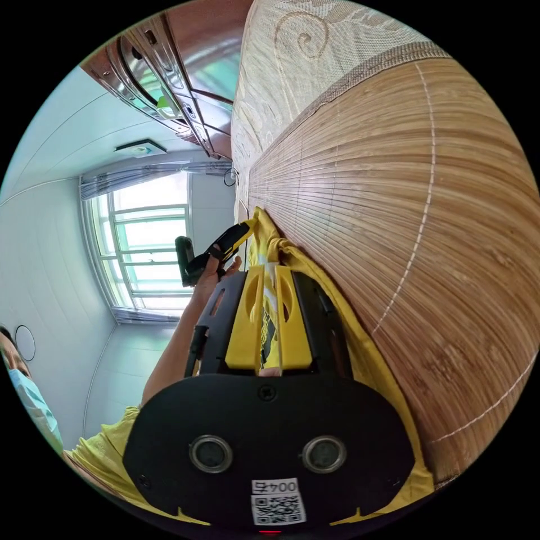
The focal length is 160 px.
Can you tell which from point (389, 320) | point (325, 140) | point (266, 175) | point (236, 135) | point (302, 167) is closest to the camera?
point (389, 320)

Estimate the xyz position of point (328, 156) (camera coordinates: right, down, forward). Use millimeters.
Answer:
(51, -105, 113)

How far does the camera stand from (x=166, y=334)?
2966 mm

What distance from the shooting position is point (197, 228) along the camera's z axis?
242.0 centimetres

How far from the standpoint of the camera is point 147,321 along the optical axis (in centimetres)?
291.9

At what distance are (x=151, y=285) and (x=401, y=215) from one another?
3843 millimetres

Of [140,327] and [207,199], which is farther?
[140,327]

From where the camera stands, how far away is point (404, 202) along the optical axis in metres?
0.057

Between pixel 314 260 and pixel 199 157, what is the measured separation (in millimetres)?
2660

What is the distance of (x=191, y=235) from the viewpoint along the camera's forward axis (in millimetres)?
2436

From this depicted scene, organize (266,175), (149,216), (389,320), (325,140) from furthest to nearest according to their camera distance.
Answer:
(149,216) > (266,175) > (325,140) > (389,320)

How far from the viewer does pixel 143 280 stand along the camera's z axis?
2.722m

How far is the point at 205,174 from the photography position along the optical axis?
2.020 metres

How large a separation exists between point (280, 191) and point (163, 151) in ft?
8.255

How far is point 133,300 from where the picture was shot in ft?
8.927

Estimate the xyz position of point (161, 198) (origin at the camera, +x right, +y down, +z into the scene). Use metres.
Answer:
(-1.821, -1.240, 2.071)

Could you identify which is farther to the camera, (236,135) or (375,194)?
(236,135)

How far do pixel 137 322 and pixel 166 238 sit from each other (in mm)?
2221

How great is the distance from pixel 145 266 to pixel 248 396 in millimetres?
3548

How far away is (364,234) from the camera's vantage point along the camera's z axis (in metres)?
0.089

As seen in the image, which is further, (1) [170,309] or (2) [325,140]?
(1) [170,309]

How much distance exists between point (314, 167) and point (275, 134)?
216 mm

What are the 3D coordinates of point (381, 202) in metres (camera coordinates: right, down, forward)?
(0.063, -0.041, 0.071)
